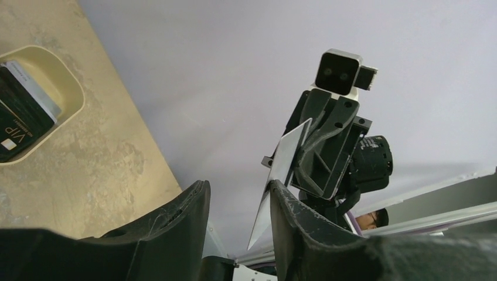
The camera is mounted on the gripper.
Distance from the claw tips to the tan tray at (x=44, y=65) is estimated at 16 inches.
